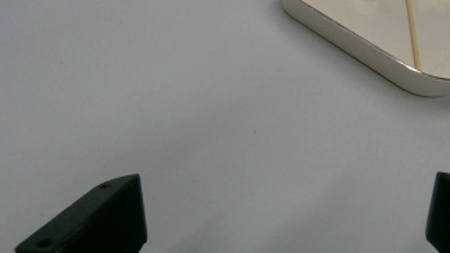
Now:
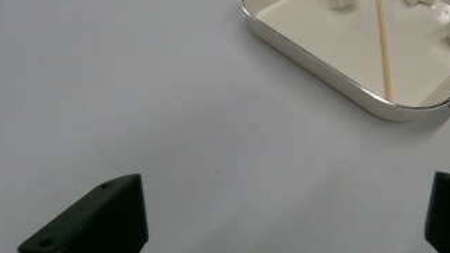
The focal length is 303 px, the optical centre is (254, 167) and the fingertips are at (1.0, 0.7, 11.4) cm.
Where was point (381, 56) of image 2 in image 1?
[409, 37]
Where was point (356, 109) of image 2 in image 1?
[387, 84]
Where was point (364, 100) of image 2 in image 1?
[395, 73]
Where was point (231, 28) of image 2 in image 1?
[265, 7]
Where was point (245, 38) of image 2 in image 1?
[278, 16]
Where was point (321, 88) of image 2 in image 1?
[352, 62]
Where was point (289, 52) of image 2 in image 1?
[323, 27]
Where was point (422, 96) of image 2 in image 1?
out of view
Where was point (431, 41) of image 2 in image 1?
out of view
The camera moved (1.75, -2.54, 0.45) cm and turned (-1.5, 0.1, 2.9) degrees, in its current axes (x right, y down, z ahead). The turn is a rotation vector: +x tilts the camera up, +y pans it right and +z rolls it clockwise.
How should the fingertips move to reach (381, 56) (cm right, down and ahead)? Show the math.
In image 1: (409, 37)
Lens distortion: small
Without the rotation = (409, 37) rotated by (1.5, -0.1, -2.9) degrees = (403, 20)
Parallax in y = 20 − 56 = -36 px
Pixels from centre = 20 − 167 = -147 px
Depth = (focal length × move down − pixels from centre × move ahead) ÷ parallax = (303 × (-2.54) − (-147) × 0.45) ÷ (-36) = (-769.62 − (-66.15)) ÷ (-36) = -703.47 ÷ (-36) = 19.5 cm
Right of the camera = (x − centre x) × depth ÷ focal length = (381 − 254) × 19.5 ÷ 303 = 8.2 cm
Down from the camera = (y − centre y) × depth ÷ focal length = (56 − 167) × 19.5 ÷ 303 = -7.1 cm
Offset = (right, down, depth) − fingertips = (8.2, -7.1, 19.5) − (1.0, 0.7, 11.4) = (7.2, -7.8, 8.1) cm
Between the fingers? no
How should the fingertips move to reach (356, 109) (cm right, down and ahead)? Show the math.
In image 1: (387, 84)
Lens distortion: small
Without the rotation = (387, 84) rotated by (1.5, -0.1, -2.9) degrees = (383, 69)
Parallax in y = 69 − 109 = -40 px
Pixels from centre = 69 − 167 = -98 px
Depth = (focal length × move down − pixels from centre × move ahead) ÷ parallax = (303 × (-2.54) − (-98) × 0.45) ÷ (-40) = (-769.62 − (-44.1)) ÷ (-40) = -725.52 ÷ (-40) = 18.1 cm
Right of the camera = (x − centre x) × depth ÷ focal length = (356 − 254) × 18.1 ÷ 303 = 6.1 cm
Down from the camera = (y − centre y) × depth ÷ focal length = (109 − 167) × 18.1 ÷ 303 = -3.5 cm
Offset = (right, down, depth) − fingertips = (6.1, -3.5, 18.1) − (1.0, 0.7, 11.4) = (5.1, -4.2, 6.7) cm
Between the fingers? no
